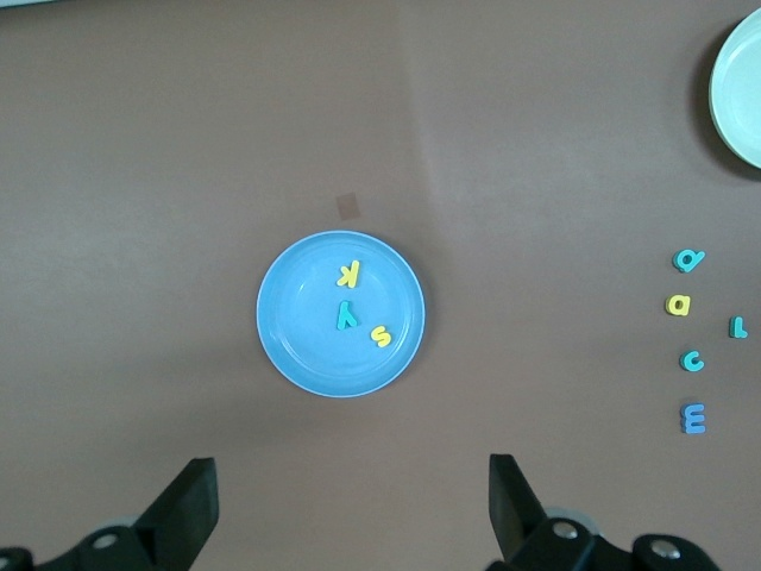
[request] Looking at this frame, how far are the fingertips from the blue plate near (334, 353)?
[reply] 40.3 cm away.
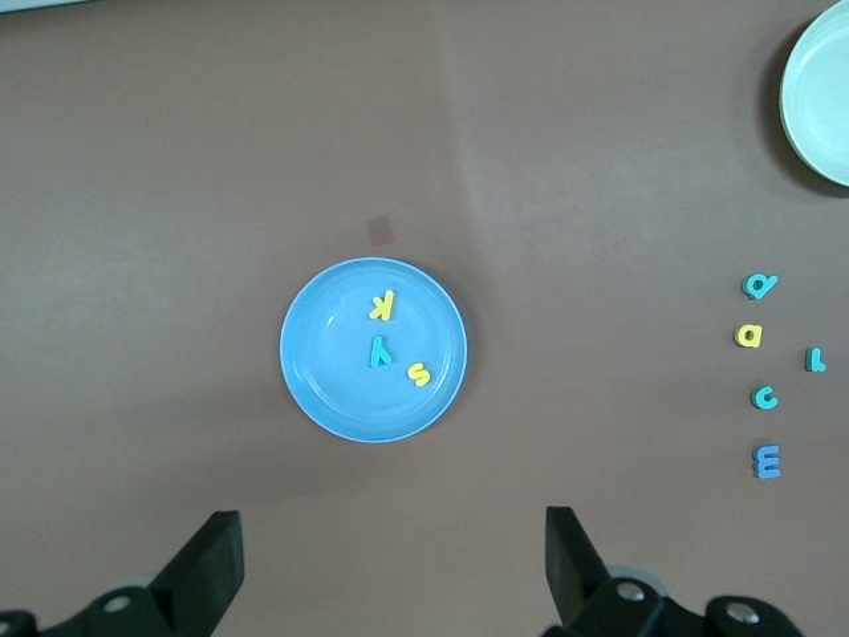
[request] Looking at this frame, how far are the fingertips from the blue plate near (366, 398)?
[reply] 40.7 cm away.
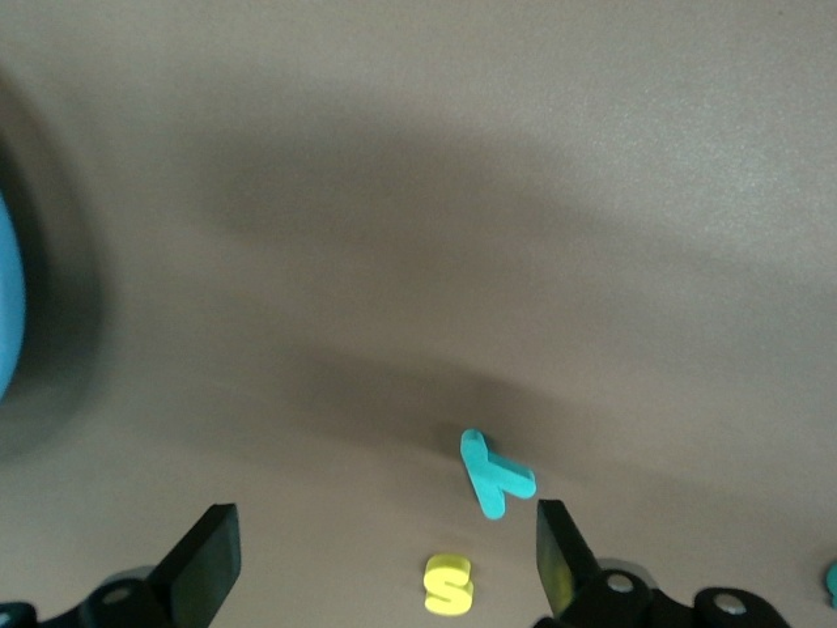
[request] Looking at this frame, how far are the fingertips from the blue plate near (13, 293)?
[reply] 15.2 cm away.
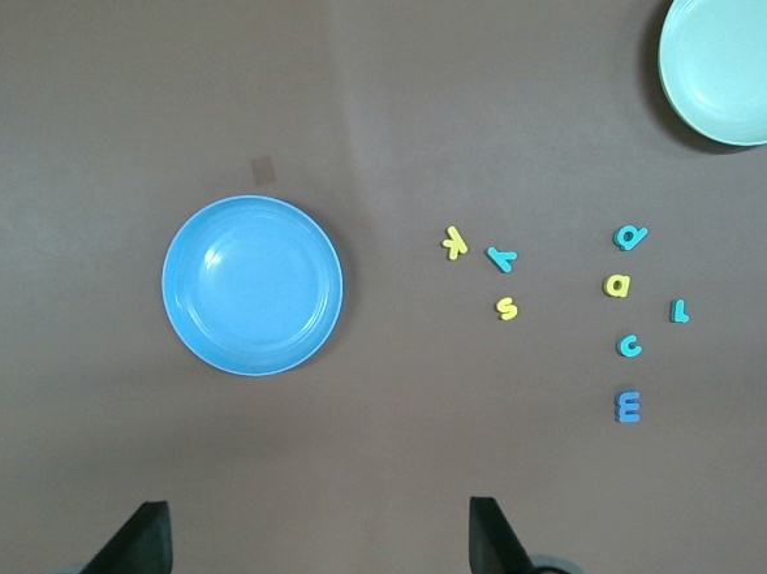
[request] Looking at this frame, how far are the fingertips from the blue plate near (253, 270)?
[reply] 43.2 cm away.
